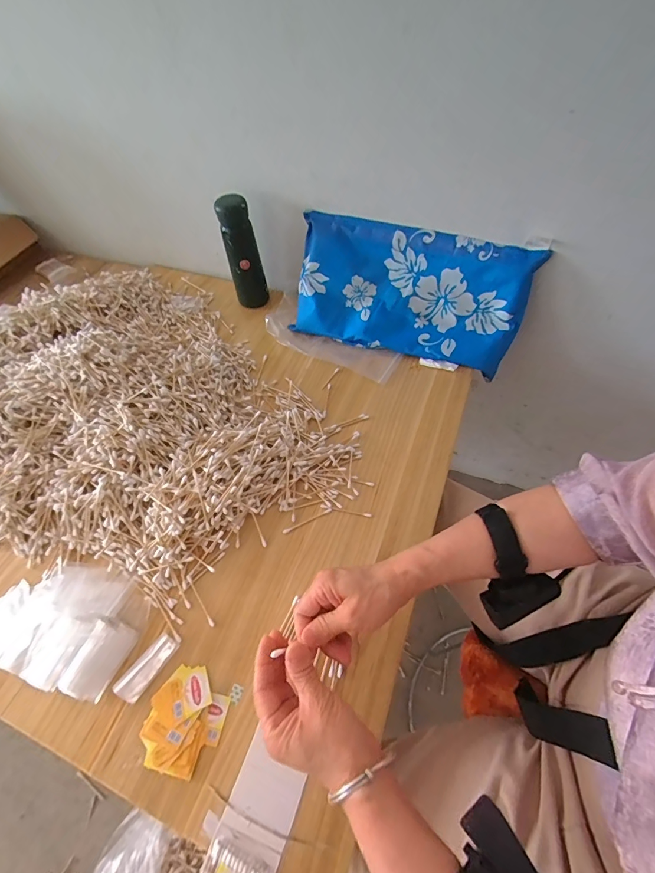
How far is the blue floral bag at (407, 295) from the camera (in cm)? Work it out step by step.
Edges: (299, 277), (524, 315)
Real size ≈ 36.5 cm
Size in the image = √((524 − 299)² + (315 − 277)²) = 228 px
Focal length ≈ 380 px
Distance from the camera = focal length × real size ÷ size in the image = 380 × 36.5 ÷ 228 = 60.8 cm
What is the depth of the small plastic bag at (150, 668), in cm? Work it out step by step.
Edges: (172, 637), (120, 699)
Real size ≈ 8.5 cm
Size in the image = √((172 − 120)² + (699 − 637)²) = 81 px
Distance from the camera = focal length × real size ÷ size in the image = 380 × 8.5 ÷ 81 = 39.9 cm
